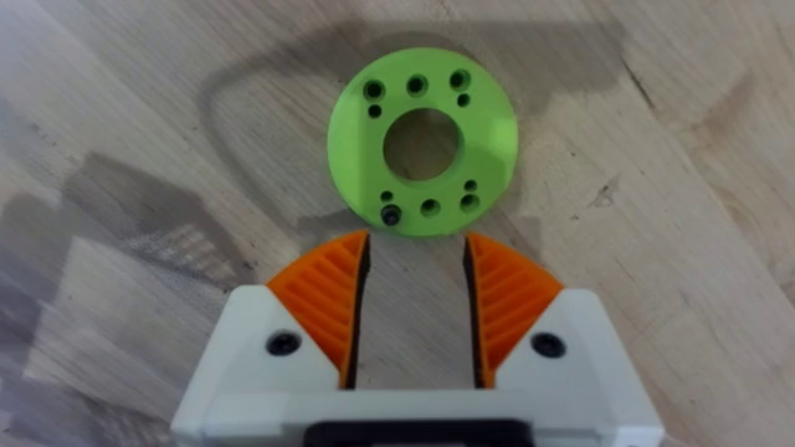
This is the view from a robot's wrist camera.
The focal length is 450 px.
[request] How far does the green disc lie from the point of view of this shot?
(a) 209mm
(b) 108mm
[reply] a
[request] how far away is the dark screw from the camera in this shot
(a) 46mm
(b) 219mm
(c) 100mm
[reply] b
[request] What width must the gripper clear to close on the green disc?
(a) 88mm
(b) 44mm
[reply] a
